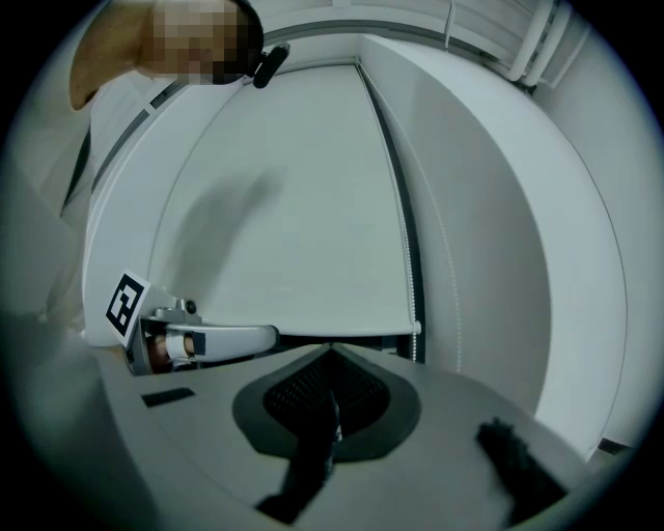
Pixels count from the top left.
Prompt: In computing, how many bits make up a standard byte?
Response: Eight bits

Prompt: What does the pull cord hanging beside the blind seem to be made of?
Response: Small plastic beads

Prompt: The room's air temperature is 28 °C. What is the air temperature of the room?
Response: The room's air temperature is 28 °C.

Prompt: Please give distance of pixel (375, 262) from the blind near (291, 206). Use cm. A rough figure will do. Say it as you would aloud.
Response: Twenty centimetres

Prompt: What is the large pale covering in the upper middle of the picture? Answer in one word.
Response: Blind

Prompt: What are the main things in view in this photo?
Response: A roller blind, a beaded chain, a black-and-white marker, a gripper, part of a person and white walls

